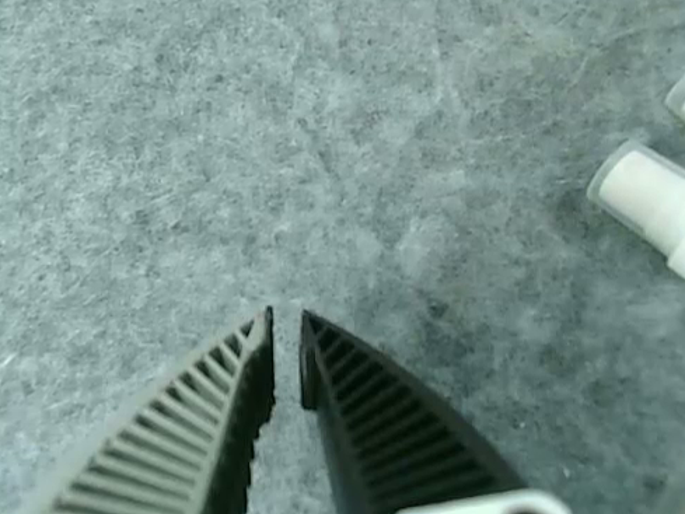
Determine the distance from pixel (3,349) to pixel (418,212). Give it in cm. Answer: 10.7 cm
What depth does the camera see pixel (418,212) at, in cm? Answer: 15.1 cm
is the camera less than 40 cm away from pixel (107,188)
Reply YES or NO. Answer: YES
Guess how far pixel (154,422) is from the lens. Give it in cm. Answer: 9.6 cm
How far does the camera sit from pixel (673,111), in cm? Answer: 14.8 cm
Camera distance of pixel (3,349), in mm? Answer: 157 mm
